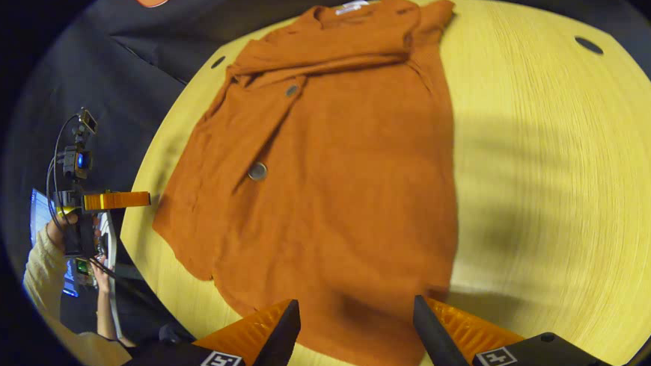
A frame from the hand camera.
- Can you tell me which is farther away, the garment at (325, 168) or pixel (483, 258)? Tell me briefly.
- The farther one is the garment at (325, 168).
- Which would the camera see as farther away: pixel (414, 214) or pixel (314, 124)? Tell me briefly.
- Pixel (314, 124) is farther.
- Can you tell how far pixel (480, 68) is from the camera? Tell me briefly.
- Pixel (480, 68) sits about 0.197 m away.
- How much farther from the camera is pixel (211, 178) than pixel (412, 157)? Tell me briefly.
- 0.112 m, approximately.
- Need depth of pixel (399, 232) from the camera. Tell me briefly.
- Roughly 0.172 m.
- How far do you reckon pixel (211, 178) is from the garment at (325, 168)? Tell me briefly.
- It comes to 0.174 m.
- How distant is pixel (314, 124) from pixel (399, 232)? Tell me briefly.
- They're about 0.158 m apart.
